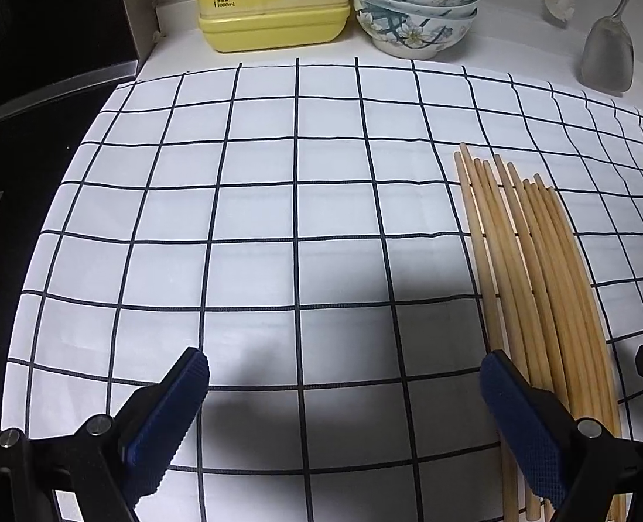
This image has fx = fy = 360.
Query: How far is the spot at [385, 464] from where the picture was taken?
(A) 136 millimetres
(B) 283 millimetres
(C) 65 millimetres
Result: A
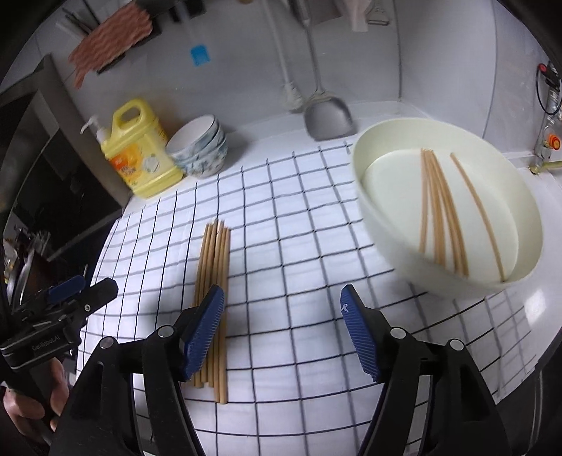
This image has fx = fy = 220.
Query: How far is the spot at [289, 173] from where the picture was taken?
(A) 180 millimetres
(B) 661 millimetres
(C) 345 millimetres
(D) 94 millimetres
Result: C
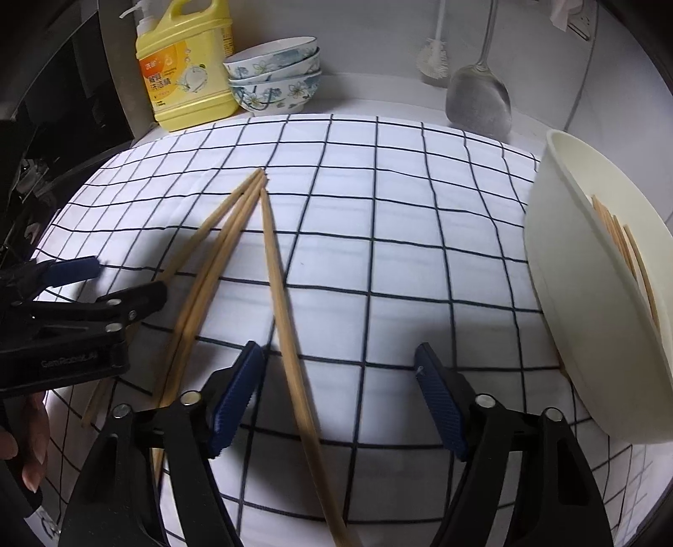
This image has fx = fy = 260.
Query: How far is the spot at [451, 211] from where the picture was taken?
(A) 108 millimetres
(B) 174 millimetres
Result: B
